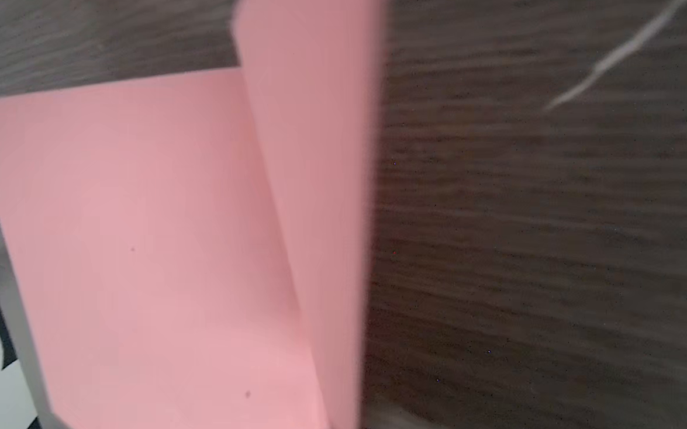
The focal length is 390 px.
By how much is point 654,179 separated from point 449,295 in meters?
0.042

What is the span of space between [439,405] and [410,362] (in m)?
0.012

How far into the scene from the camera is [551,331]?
0.253 feet

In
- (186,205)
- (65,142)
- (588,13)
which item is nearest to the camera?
(588,13)

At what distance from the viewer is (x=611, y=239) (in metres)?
0.068

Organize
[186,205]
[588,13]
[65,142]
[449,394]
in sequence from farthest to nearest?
[65,142]
[186,205]
[449,394]
[588,13]

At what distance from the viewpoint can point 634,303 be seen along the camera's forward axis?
68mm

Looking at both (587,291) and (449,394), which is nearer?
(587,291)

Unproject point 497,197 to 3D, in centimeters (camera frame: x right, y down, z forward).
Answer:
(3.0, -0.3, 7.7)

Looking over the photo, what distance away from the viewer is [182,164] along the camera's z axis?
0.120m

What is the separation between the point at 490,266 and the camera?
81mm

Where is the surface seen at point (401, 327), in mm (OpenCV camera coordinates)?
(15, 26, 97)

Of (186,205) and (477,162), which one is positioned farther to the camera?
(186,205)

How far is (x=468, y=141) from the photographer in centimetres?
7.8

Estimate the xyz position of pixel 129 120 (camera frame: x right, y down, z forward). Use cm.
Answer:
(-7.3, -3.0, 13.4)

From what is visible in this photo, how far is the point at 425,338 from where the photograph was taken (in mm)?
94

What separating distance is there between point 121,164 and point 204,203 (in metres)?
0.045

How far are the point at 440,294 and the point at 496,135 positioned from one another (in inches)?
1.36

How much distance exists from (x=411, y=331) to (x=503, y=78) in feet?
0.185

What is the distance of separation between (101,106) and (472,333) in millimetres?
143

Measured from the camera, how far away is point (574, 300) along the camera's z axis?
7.3cm

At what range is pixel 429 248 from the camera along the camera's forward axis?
3.46 inches
